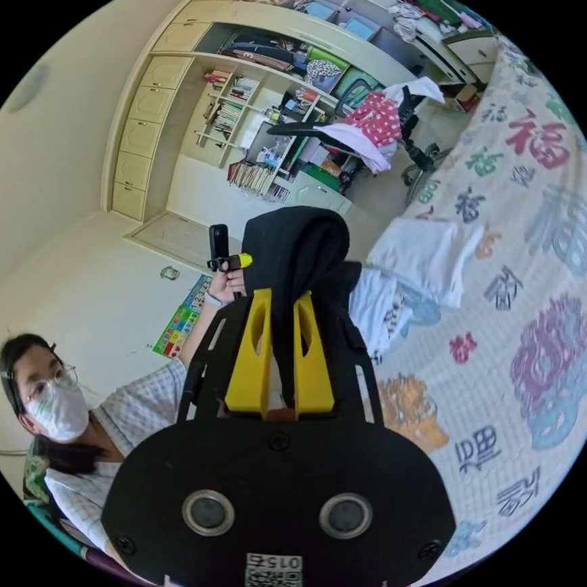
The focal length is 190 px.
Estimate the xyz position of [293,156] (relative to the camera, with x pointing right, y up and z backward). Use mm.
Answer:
(14, 1312, -1542)

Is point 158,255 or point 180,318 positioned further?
point 158,255

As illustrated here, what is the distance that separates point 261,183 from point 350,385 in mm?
1954

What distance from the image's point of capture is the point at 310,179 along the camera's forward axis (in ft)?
5.325

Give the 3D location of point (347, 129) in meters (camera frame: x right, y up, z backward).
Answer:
(0.233, 0.665, -0.589)

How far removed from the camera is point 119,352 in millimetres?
903

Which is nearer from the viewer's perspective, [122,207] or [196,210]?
[122,207]

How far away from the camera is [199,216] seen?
7.628ft

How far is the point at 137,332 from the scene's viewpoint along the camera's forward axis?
1081 millimetres

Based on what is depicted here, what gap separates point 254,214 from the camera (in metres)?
2.341

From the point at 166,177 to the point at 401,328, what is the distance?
9.144ft

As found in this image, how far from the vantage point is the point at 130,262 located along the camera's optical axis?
139.0 centimetres

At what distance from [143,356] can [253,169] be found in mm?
1826

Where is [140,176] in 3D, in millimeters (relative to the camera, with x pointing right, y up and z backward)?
(-1675, 1319, -1434)

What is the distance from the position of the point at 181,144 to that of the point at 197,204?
2.758 feet

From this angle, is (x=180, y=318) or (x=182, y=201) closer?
(x=180, y=318)

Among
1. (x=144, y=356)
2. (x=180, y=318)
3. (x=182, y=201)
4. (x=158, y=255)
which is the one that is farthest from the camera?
(x=182, y=201)

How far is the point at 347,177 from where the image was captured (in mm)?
1813

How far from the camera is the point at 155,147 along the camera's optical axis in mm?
1269

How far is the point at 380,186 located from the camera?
1.354 metres

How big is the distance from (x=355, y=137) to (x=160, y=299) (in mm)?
1726

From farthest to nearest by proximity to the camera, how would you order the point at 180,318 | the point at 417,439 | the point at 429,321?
the point at 180,318 > the point at 429,321 > the point at 417,439

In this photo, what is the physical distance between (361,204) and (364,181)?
30.5cm
